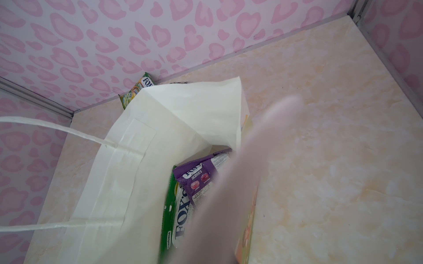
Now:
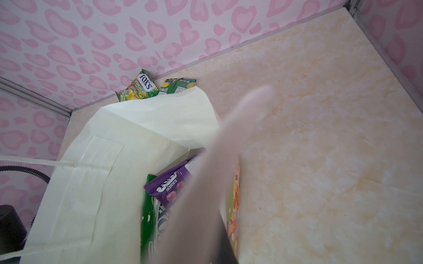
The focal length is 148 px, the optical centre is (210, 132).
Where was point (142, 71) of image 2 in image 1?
[145, 74]
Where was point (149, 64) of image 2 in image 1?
[152, 68]
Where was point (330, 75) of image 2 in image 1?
[334, 83]
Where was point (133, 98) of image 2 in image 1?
hidden
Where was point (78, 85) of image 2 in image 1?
[81, 87]
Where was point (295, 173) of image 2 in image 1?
[299, 181]
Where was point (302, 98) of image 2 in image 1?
[306, 105]
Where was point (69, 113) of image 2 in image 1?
[71, 114]
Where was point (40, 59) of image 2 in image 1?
[43, 61]
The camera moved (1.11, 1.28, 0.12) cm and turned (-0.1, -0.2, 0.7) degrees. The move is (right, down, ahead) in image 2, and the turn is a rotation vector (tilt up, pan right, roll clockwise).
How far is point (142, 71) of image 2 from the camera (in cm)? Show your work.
Match in image 1: (145, 74)
Lens distortion: small
With the camera's turn undone = (145, 74) rotated by (0.1, 0.2, -0.7) degrees = (145, 75)
Shift in y = 75 - 71 = 4 px, too small to triangulate
Depth ≈ 56.8 cm
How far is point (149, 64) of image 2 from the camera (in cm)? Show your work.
Match in image 1: (152, 68)
Lens distortion: small, but non-square pixels can throw off triangulation
Depth ≈ 55.8 cm
